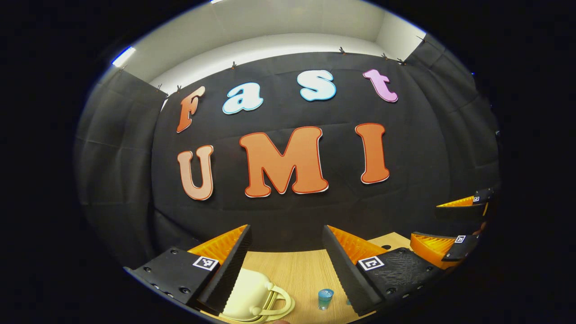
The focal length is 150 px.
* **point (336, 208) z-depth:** 0.663 m
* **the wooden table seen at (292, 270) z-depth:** 0.502 m
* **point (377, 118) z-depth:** 0.629 m
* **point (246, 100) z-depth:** 0.692 m
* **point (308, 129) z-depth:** 0.661 m
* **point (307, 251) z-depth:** 0.677 m
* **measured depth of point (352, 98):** 0.655 m
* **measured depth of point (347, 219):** 0.658 m
